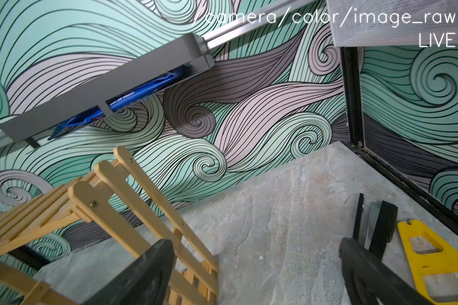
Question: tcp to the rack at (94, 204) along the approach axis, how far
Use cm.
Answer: 6.8

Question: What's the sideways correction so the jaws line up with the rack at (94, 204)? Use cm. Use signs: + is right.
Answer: -15.9

